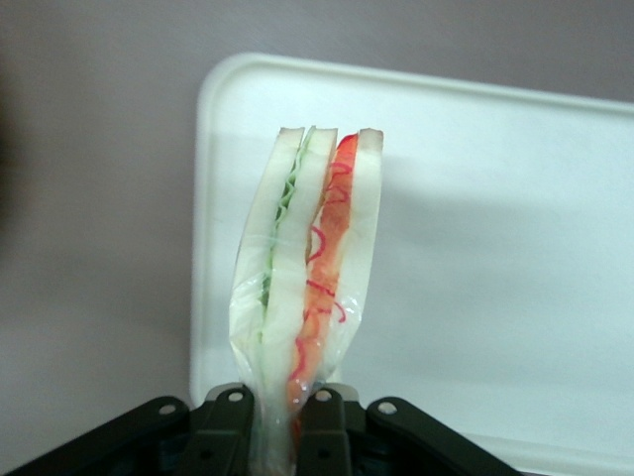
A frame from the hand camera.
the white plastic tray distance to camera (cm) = 26.6
